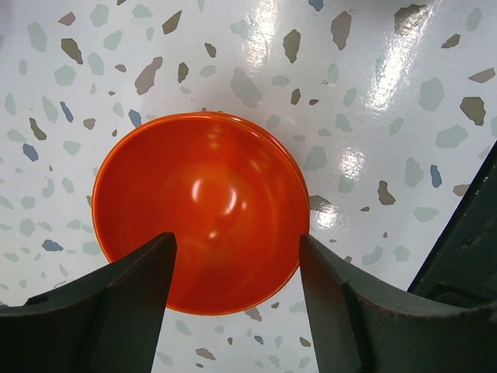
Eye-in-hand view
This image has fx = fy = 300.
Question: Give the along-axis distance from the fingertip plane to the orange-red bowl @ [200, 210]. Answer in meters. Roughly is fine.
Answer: 0.04 meters

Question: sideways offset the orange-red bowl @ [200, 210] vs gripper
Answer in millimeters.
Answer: left: 25 millimeters

